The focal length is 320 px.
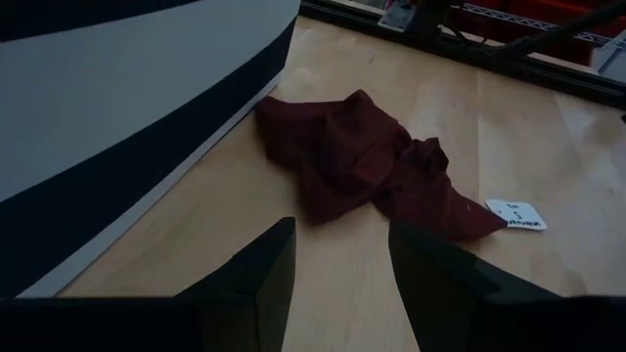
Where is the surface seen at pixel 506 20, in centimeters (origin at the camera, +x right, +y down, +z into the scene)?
(95.1, -79.5, 156.2)

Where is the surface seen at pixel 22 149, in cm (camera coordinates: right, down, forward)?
(-11.4, -1.2, 12.2)

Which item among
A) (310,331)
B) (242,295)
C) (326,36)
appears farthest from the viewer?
(326,36)

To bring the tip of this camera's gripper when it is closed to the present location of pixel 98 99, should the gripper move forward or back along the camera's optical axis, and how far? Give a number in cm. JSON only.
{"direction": "forward", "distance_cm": 3.0}

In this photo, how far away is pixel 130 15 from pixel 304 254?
176 millimetres

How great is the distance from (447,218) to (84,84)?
0.855 feet

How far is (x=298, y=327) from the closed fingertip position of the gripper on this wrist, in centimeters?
11.6

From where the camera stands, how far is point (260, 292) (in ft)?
0.20

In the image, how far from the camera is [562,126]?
17.40 inches

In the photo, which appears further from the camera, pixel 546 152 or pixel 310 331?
pixel 546 152

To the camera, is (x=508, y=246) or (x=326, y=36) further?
(x=326, y=36)

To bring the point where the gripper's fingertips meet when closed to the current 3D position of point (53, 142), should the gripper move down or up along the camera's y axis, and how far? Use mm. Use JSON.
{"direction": "up", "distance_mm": 35}

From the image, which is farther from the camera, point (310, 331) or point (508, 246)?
point (508, 246)

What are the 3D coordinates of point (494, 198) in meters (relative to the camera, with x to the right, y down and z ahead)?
(0.177, 0.019, 0.312)

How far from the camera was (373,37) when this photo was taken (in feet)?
1.87

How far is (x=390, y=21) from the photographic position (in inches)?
23.34

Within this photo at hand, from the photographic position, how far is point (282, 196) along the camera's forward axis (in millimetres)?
272

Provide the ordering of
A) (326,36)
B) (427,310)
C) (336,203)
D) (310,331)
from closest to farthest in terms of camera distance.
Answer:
(427,310) → (310,331) → (336,203) → (326,36)

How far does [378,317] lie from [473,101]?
1.213 ft

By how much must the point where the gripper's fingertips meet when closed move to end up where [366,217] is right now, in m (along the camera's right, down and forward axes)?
(0.033, 0.013, 0.160)

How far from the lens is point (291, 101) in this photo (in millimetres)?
379

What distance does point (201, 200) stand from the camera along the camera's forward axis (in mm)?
255

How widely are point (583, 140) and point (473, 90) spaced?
156 mm

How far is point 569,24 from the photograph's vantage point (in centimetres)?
48.7

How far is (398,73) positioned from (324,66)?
116mm

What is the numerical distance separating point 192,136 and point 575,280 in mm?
328

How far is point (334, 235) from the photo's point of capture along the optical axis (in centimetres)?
25.2
